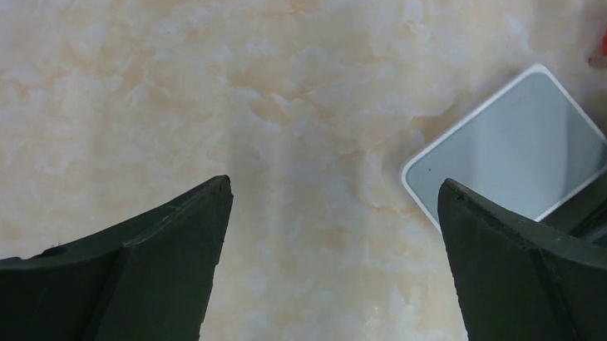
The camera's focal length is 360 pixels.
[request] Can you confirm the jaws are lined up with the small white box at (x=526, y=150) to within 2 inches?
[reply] No
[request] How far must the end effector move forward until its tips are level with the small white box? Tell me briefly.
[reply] Approx. 1.9 inches.
